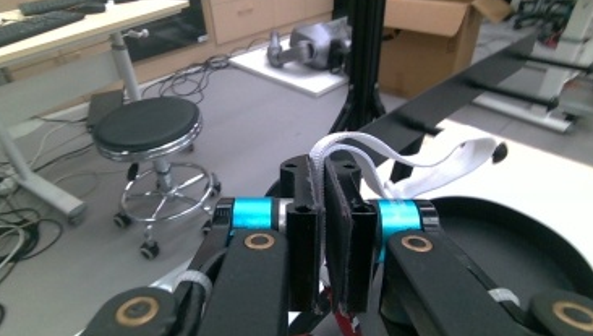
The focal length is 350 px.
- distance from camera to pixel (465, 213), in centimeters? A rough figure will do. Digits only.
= 36
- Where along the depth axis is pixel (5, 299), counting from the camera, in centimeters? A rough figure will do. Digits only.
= 101
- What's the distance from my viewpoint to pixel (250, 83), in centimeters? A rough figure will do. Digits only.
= 227
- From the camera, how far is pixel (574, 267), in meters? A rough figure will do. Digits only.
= 0.30
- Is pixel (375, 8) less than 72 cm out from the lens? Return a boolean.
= false
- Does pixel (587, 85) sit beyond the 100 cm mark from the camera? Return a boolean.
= true
